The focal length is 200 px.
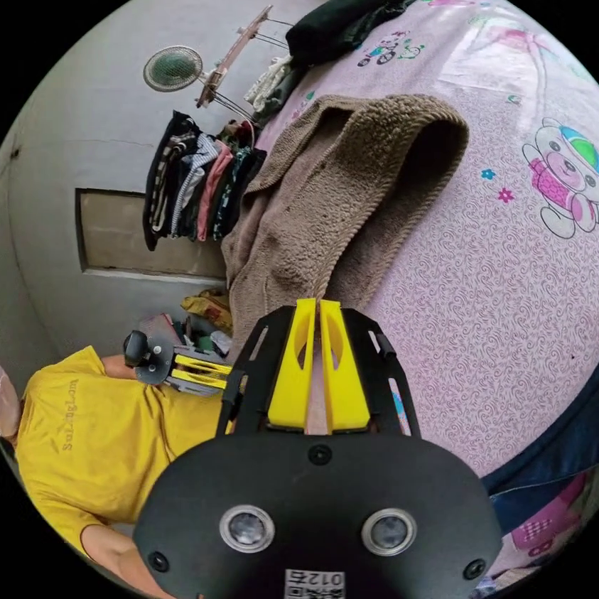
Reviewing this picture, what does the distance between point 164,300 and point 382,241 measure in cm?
237.8

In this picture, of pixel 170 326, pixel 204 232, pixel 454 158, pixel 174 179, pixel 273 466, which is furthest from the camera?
pixel 170 326

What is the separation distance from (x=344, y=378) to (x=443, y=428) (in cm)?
15.8

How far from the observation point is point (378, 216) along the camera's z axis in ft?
0.65

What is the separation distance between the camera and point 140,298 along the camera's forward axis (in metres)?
1.79

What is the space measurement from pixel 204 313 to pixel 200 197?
1640 millimetres

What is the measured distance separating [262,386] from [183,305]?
2.30 metres

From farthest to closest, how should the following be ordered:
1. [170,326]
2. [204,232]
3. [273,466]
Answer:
[170,326], [204,232], [273,466]

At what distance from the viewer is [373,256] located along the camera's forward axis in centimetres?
20.4

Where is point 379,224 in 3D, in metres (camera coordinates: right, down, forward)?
(0.087, -0.082, 0.198)

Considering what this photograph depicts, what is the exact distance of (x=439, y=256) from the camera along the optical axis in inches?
6.01

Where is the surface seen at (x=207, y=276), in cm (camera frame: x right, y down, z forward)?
(-103.8, -25.4, 212.8)

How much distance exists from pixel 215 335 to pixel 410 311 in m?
2.44

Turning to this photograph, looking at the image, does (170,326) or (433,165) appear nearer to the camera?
(433,165)

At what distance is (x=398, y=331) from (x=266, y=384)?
0.16m

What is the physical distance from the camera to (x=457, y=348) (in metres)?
0.14

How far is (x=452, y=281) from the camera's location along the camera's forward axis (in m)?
0.14

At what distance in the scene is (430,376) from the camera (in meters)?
0.15

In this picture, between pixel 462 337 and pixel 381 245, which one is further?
pixel 381 245

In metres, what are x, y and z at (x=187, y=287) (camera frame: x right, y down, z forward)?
(-1.226, -0.130, 2.011)

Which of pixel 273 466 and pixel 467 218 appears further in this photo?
pixel 467 218

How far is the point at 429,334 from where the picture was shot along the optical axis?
0.16 m

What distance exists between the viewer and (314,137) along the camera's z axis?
325 mm
